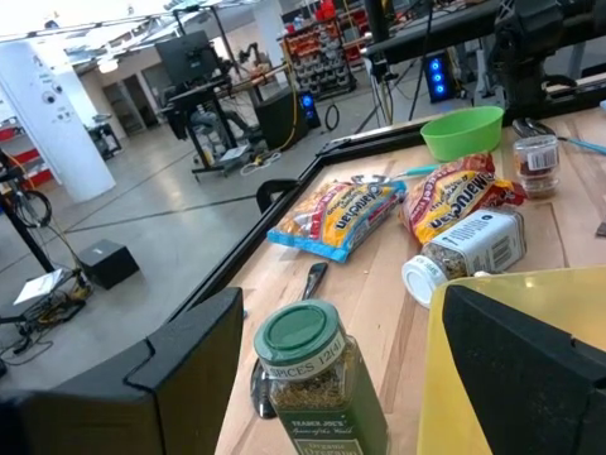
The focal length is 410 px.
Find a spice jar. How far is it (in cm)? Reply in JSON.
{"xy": [481, 245], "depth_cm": 32.6}
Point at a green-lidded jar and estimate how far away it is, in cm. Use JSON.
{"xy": [323, 398], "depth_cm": 20.2}
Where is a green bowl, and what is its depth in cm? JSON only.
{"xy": [447, 139], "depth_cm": 57.8}
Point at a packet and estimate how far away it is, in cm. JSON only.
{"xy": [326, 225], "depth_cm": 47.0}
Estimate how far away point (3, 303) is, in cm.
312.4
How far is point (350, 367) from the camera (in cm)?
20.7
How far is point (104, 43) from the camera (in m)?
5.239
